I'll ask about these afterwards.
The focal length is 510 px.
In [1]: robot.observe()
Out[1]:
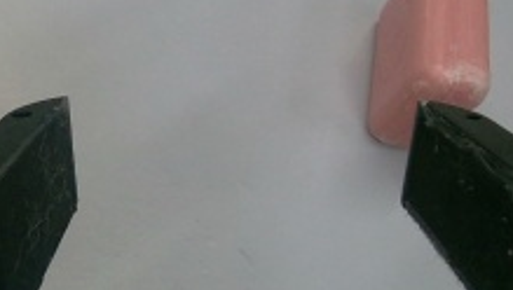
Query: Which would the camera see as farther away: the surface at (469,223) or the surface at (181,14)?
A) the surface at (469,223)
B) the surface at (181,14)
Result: B
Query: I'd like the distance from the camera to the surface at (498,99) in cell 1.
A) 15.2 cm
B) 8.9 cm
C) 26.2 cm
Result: C
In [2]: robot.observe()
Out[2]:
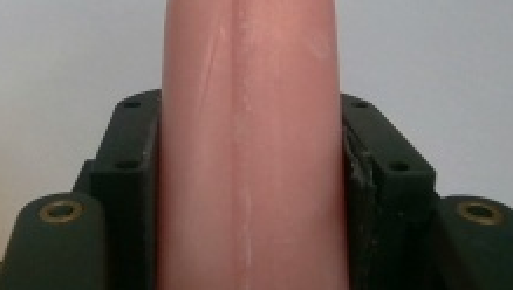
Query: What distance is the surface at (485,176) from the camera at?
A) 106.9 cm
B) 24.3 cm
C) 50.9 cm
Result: B
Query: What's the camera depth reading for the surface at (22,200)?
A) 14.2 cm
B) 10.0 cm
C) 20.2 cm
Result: C
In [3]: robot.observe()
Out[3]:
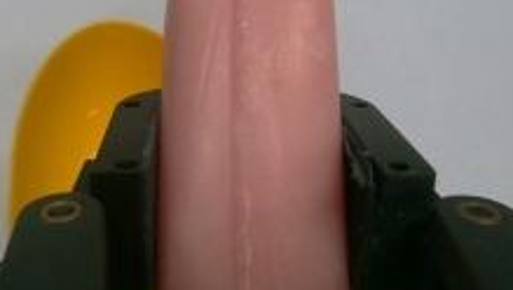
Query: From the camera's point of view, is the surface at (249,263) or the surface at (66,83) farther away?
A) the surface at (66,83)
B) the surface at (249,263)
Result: A
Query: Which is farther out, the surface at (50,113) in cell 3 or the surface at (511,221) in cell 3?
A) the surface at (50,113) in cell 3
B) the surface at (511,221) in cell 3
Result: A
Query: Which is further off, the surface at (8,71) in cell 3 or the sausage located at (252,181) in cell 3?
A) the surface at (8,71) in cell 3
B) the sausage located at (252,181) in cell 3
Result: A
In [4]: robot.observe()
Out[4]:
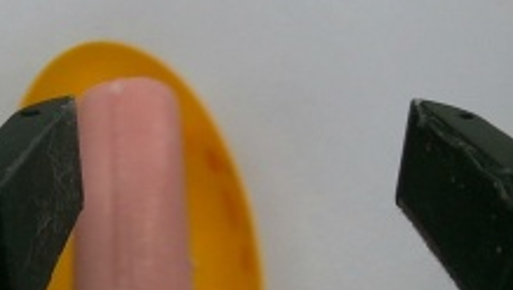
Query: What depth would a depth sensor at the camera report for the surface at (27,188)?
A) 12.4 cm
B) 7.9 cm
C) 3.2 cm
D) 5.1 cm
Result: B
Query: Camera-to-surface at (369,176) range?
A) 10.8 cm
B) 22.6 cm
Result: B
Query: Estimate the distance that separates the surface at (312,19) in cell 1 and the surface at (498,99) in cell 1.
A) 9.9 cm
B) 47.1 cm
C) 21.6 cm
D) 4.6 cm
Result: A
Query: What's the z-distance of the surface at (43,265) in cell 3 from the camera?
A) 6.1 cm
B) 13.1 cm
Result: A
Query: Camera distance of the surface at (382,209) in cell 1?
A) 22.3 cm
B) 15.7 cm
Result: A
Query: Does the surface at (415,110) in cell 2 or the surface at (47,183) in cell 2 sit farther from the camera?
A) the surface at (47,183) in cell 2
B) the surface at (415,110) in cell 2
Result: B
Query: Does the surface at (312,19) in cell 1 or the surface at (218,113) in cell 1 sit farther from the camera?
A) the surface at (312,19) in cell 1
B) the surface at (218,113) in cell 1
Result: A
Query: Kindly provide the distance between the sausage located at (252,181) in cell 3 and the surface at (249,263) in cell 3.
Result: 1.1 cm
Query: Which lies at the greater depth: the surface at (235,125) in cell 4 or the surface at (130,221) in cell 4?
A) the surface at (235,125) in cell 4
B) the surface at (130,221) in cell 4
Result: A
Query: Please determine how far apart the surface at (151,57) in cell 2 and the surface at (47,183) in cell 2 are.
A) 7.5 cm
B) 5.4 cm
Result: A
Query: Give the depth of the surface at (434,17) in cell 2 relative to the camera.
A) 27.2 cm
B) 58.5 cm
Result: A
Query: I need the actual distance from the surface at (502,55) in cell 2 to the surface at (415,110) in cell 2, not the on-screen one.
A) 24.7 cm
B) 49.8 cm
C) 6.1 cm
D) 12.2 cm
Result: C
